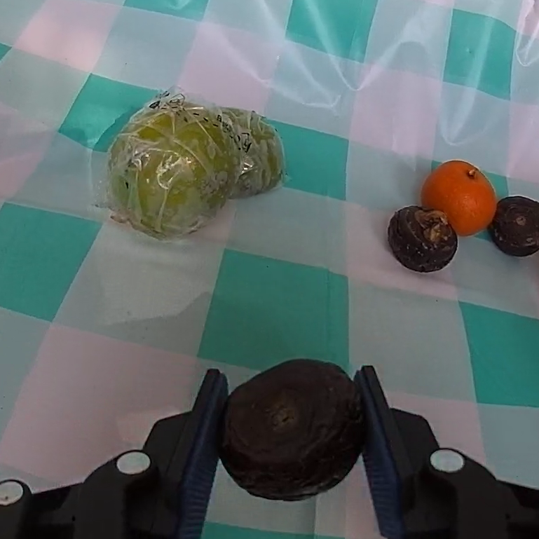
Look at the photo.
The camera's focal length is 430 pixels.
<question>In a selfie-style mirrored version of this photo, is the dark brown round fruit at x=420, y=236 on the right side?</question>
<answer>no</answer>
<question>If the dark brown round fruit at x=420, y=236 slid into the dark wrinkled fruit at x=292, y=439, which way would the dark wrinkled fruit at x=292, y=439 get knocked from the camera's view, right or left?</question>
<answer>left</answer>
